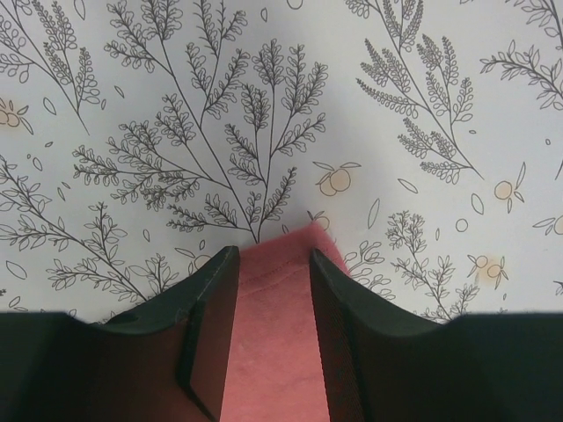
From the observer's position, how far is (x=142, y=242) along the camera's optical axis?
0.487 ft

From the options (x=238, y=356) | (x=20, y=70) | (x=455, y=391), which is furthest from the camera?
(x=238, y=356)

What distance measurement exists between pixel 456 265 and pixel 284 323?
0.09 m

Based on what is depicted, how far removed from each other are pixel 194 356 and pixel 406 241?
0.11m

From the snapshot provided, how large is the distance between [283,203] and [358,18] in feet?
0.25

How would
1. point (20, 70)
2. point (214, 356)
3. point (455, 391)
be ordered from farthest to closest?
1. point (20, 70)
2. point (214, 356)
3. point (455, 391)

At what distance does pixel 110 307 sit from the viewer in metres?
0.16

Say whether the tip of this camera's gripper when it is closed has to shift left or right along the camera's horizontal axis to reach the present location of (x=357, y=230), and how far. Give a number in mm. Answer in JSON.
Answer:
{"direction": "right", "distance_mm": 38}

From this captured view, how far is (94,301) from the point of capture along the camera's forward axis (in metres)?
0.16

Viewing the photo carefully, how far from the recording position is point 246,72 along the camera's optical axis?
128 millimetres

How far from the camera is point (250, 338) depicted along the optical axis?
168mm

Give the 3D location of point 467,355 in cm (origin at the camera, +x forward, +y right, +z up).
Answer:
(3.3, 1.9, -1.4)

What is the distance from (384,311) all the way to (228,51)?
0.10 meters

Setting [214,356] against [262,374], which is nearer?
[214,356]

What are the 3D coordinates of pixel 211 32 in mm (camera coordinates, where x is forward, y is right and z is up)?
(123, -23, 66)

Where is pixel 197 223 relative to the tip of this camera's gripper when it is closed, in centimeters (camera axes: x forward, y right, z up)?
(-0.2, -3.2, 1.4)

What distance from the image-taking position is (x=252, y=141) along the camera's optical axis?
0.449 ft

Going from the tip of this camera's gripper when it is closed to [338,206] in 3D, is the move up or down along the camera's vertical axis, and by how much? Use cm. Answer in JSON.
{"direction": "up", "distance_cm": 2.1}

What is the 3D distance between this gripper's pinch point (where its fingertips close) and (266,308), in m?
0.03

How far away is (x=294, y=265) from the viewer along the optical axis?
156mm

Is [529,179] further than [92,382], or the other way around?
[529,179]

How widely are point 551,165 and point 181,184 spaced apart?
0.517ft

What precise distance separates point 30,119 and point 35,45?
27mm

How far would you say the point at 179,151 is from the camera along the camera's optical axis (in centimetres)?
13.7

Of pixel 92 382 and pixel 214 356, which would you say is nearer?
pixel 92 382

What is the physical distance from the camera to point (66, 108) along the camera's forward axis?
0.423 ft

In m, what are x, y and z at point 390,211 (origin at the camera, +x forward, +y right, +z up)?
(0.150, 0.050, 0.001)
